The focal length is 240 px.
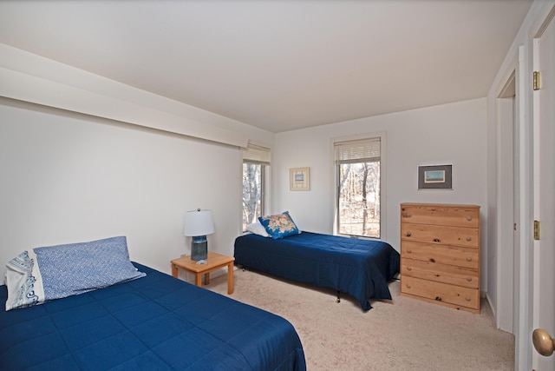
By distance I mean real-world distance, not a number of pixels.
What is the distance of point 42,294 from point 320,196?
3.59 meters

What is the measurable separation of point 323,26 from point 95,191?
251cm

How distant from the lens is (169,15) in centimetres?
152

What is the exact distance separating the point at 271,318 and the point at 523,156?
1.76 m

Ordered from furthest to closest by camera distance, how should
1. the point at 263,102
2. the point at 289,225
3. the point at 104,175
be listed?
the point at 289,225
the point at 263,102
the point at 104,175

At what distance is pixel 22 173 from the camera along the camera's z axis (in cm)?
197

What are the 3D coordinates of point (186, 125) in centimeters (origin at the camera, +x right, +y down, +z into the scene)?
(-118, -77, 311)

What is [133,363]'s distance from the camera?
1084 mm

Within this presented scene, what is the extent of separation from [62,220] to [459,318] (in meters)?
3.93

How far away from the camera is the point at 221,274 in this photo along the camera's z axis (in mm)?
3635

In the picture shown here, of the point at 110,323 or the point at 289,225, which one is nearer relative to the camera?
the point at 110,323

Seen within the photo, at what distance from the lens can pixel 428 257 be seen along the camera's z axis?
281 centimetres

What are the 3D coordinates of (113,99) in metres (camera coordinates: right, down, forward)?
(-1.64, -0.86, 2.41)

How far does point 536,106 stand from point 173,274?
341cm

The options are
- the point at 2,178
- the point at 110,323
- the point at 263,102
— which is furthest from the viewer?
the point at 263,102

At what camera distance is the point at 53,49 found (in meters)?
1.94

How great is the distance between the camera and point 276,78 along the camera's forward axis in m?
2.43

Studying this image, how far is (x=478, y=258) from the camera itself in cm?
258

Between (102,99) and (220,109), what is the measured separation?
1410 millimetres

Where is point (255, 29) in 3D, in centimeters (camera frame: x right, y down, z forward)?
(-15, -108, 167)

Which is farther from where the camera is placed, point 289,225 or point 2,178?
point 289,225

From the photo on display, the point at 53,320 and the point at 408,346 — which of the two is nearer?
the point at 53,320

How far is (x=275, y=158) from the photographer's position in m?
4.85
